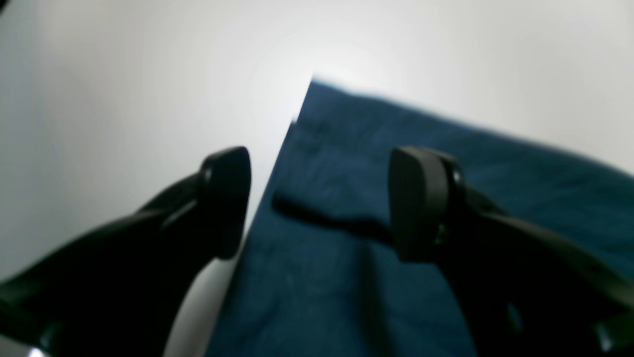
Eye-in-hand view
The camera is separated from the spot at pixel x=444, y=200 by 2.9 inches.
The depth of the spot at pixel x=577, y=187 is 6.9 inches.
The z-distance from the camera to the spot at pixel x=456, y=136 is 7.2 inches.
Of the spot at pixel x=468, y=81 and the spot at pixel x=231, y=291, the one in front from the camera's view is the spot at pixel x=231, y=291.
